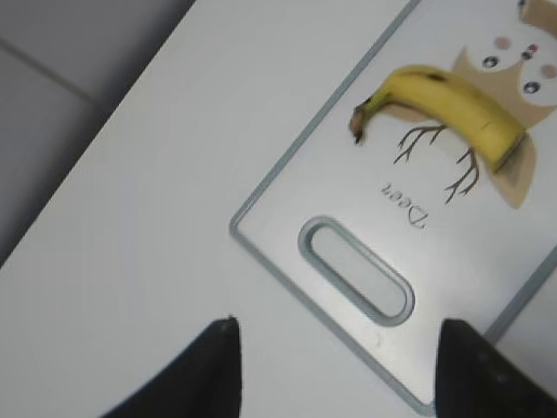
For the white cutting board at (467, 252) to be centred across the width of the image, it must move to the left.
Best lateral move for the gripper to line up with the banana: right.
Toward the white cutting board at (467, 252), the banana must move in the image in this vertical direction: down.
